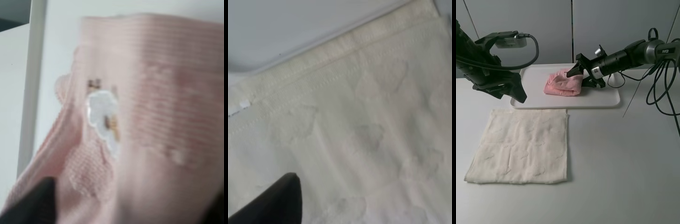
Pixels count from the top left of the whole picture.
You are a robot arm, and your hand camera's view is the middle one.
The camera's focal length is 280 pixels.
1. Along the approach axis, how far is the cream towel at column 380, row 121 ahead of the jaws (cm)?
11.8 cm
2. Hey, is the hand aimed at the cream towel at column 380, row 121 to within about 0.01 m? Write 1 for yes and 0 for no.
0
